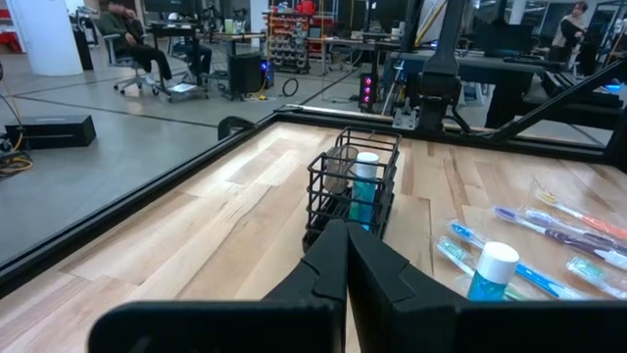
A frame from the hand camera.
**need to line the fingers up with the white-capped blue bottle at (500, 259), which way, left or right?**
That's right.

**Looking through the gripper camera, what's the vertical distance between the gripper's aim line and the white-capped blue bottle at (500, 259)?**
7.2 centimetres down relative to the gripper axis.

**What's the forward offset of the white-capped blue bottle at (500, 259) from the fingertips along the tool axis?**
Approximately 9.1 centimetres.

